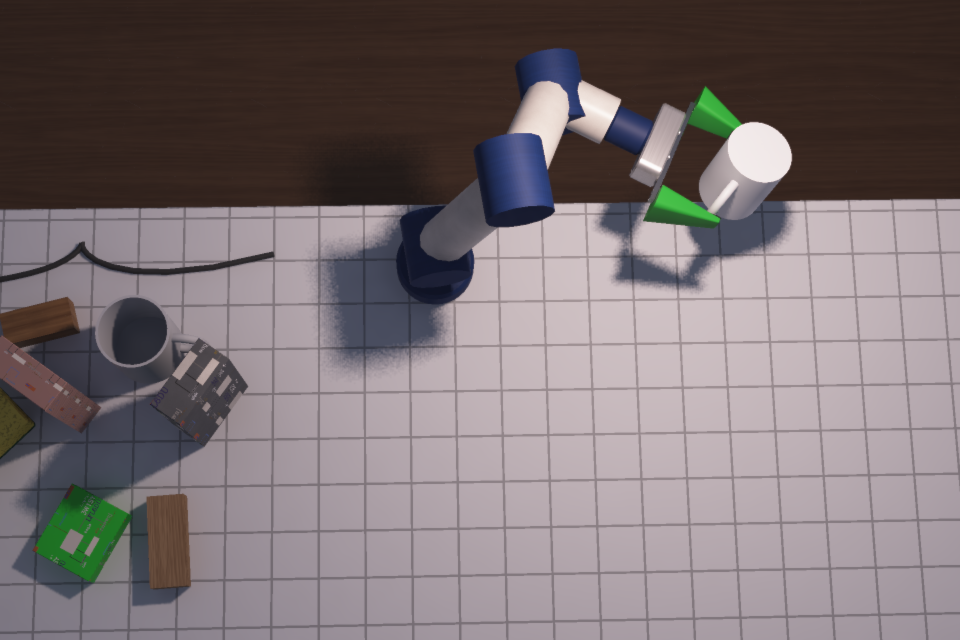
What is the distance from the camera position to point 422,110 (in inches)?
100.86

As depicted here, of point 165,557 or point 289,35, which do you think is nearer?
point 165,557

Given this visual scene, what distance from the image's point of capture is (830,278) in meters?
1.82

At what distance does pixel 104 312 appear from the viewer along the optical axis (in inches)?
66.15

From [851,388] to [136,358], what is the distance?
2.737 feet

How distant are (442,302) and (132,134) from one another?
961 mm

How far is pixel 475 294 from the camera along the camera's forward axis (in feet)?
5.92

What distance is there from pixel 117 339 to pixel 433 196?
862 mm

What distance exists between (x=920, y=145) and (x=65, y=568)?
159.3cm

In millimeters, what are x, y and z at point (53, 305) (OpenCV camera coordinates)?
(-489, -17, 1756)

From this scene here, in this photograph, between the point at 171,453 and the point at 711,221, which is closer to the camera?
the point at 711,221

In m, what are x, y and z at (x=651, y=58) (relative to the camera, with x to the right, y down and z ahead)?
(0.290, -0.443, 2.594)

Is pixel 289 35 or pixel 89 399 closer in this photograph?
pixel 89 399

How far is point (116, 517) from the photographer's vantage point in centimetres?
170.9

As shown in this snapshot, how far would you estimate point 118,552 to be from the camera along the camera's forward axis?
5.676 feet

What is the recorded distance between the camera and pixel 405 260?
1.77 m

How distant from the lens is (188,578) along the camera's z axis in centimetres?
171.1
